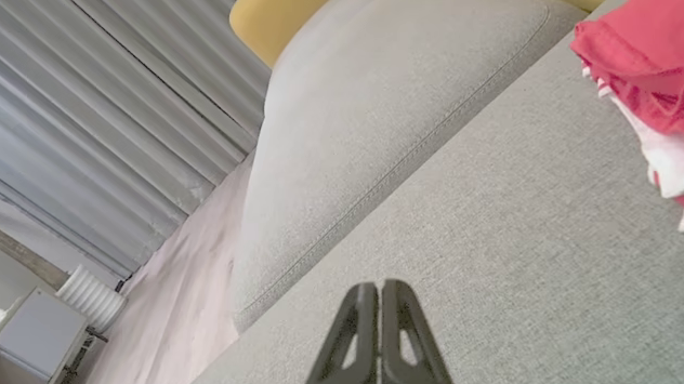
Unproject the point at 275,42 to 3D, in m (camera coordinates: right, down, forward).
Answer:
(-0.334, -0.752, 2.847)

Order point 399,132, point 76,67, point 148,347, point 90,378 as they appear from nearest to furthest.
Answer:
point 399,132 → point 148,347 → point 90,378 → point 76,67

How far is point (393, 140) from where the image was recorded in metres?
0.606

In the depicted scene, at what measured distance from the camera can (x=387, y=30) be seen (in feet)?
3.205

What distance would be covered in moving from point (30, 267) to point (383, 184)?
3361mm

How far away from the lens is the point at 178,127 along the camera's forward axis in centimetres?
380.6

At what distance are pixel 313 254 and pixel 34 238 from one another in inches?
148.10

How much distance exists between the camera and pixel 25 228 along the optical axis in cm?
378.6

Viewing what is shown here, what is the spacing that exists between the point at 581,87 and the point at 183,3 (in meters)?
3.621

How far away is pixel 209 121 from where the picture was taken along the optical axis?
3.808 m

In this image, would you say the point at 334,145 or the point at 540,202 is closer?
the point at 540,202

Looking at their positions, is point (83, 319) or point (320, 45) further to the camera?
point (83, 319)

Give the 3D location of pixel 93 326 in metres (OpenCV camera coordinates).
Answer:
(-1.451, 0.786, 3.122)

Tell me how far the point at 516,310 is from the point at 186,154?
384.8 centimetres

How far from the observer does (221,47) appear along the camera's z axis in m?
3.659

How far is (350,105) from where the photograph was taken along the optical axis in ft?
2.496

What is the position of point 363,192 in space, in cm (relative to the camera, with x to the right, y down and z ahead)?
(2.4, 0.1, 59.8)

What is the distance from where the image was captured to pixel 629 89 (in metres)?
0.238

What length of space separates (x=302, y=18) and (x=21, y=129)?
218.6 centimetres

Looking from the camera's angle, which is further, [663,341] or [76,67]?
[76,67]

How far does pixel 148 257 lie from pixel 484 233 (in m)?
4.133

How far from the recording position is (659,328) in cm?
16.2

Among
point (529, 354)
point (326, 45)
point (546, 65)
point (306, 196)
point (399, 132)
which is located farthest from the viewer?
point (326, 45)
